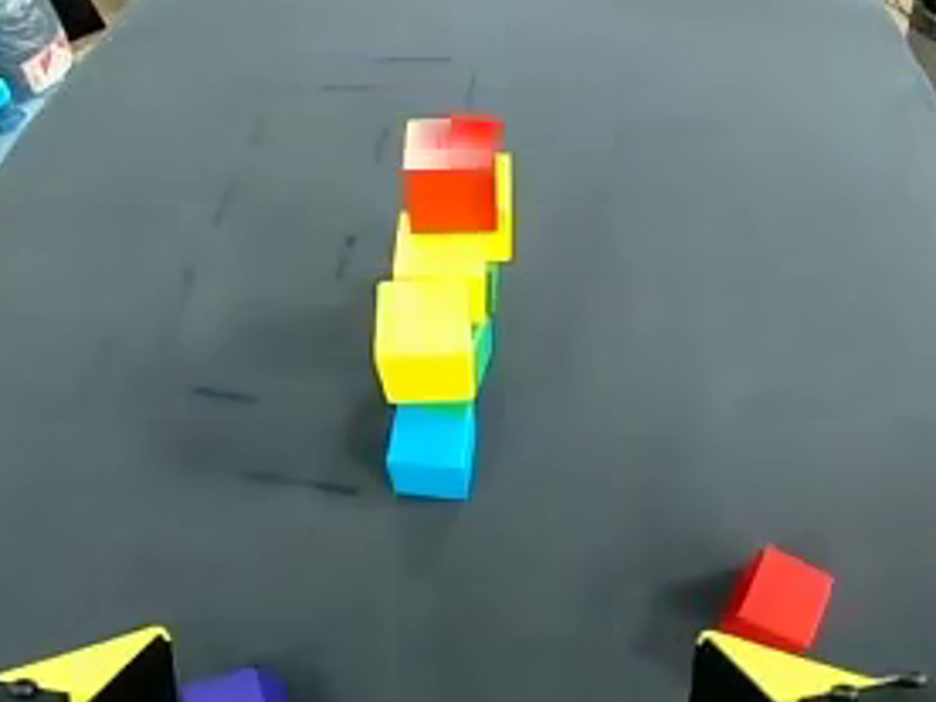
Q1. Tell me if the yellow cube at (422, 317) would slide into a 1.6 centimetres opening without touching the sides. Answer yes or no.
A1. no

